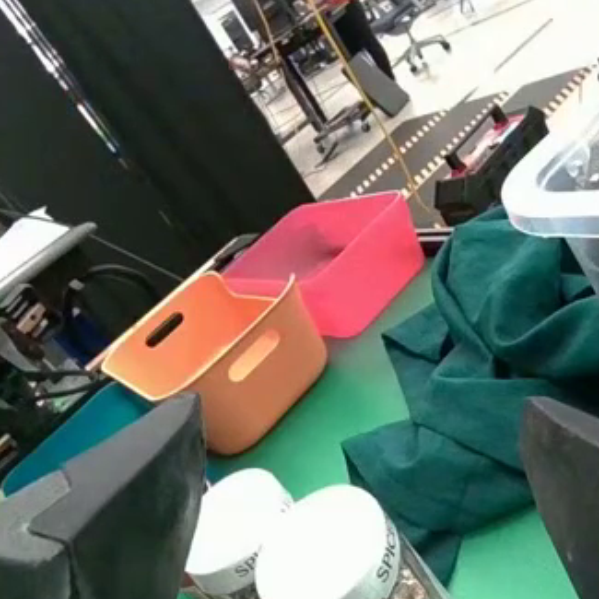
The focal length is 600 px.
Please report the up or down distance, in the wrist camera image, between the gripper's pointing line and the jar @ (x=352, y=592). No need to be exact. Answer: 3 inches down.
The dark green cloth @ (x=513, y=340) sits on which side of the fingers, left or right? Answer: That's right.
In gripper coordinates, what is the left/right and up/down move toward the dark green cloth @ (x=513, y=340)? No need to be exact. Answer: Move 4 inches right and 2 inches down.
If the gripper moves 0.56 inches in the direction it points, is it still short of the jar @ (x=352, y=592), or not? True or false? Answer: true
